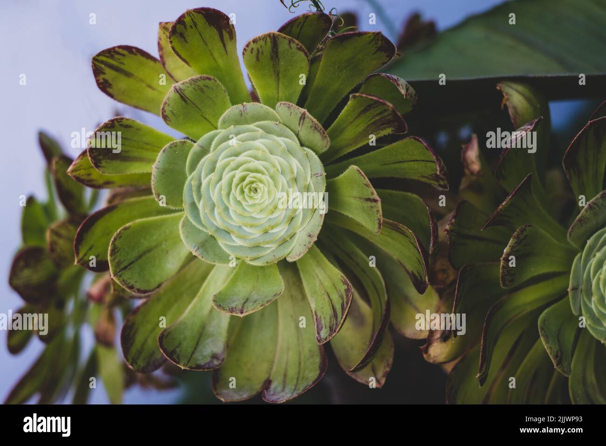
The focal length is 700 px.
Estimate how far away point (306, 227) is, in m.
0.351
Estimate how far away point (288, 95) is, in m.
0.361
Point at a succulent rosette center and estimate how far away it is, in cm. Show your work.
Position in the image: (252, 188)
Edges: (252, 104), (255, 263)
Apparent size = √((255 − 252)² + (263 − 104)²) = 159 px
Real size ≈ 8.0 cm
Distance from the camera = focal length × real size / apparent size = 700 × 8.0 / 159 = 35.2 cm
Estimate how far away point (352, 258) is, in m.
0.381
